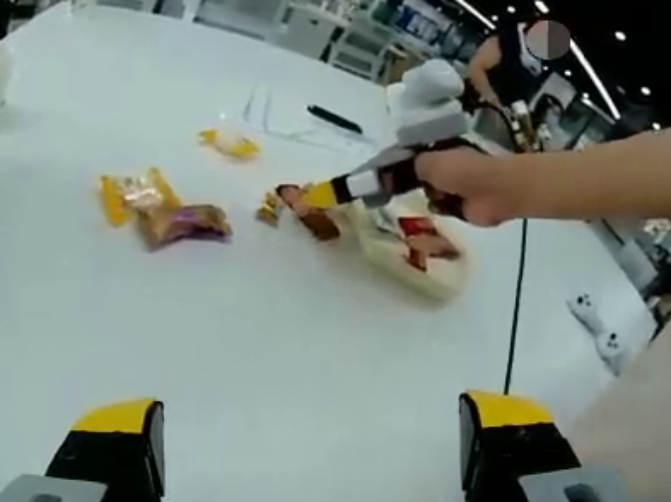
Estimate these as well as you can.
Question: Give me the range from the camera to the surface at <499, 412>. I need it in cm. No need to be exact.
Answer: 9 cm

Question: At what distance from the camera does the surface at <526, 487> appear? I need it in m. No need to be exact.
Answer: 0.06 m

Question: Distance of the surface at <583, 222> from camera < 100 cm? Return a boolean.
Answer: False

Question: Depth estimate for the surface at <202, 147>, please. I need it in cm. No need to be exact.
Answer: 42 cm

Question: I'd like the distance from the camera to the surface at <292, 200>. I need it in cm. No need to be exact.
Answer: 42 cm

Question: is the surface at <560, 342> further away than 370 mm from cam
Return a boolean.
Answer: True

